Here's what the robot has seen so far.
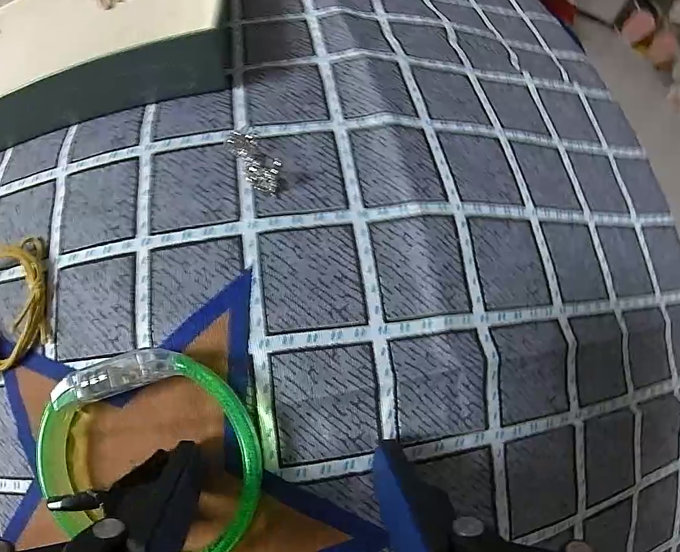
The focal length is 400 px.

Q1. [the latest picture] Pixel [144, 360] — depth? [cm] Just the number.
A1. 11.3

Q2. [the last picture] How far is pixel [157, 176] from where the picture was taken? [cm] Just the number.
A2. 14.1

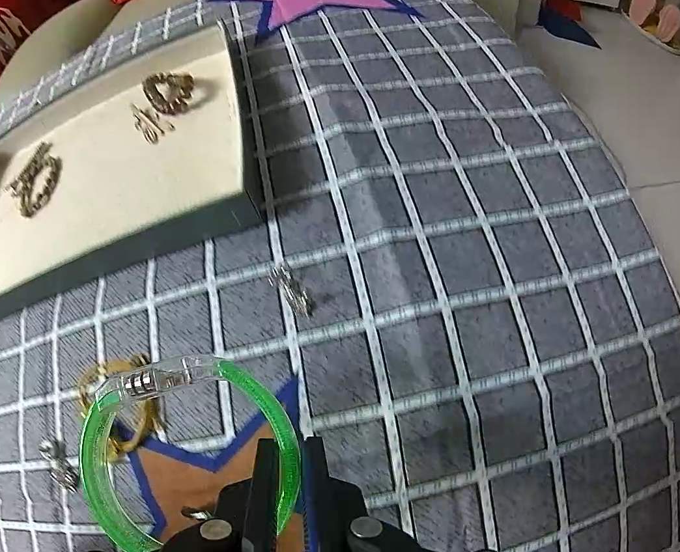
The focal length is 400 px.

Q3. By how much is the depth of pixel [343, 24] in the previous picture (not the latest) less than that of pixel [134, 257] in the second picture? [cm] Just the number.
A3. 3.7

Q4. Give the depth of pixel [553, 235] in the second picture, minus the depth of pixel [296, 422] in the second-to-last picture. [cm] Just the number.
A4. 9.1

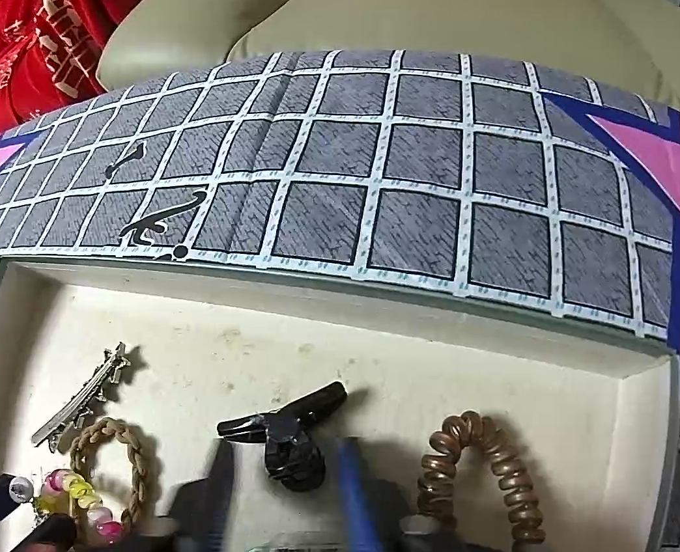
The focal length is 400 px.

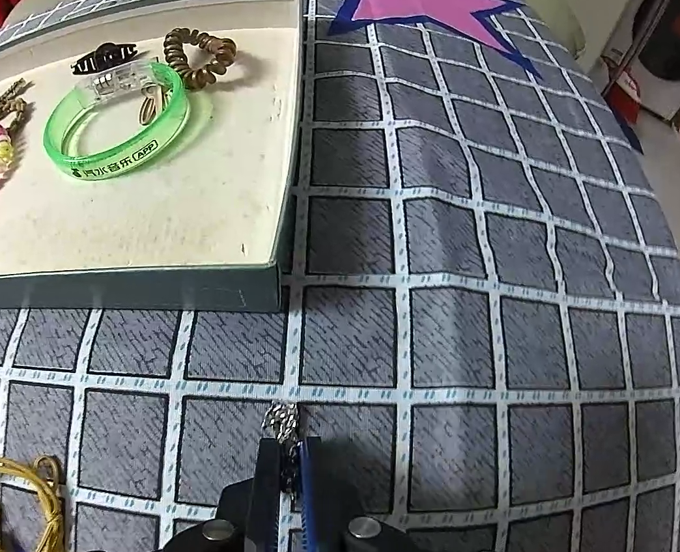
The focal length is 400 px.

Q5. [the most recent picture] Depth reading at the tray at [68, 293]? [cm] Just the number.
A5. 11.3

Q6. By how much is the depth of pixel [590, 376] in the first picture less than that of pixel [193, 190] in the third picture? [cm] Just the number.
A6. 5.0

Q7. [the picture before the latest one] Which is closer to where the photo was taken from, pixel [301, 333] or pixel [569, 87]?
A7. pixel [301, 333]

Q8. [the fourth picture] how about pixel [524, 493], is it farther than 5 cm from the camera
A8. Yep.

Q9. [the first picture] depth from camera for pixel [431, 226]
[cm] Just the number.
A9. 14.6

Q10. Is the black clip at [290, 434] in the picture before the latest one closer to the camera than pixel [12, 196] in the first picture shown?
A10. Yep.

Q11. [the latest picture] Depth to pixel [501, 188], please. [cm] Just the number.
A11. 17.0

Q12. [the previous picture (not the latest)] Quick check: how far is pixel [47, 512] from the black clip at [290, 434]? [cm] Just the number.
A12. 12.0

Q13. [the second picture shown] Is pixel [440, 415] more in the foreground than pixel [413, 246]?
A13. Yep.

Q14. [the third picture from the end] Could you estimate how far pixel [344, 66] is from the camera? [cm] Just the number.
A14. 28.1

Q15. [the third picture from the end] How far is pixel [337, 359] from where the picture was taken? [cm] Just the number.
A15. 19.1

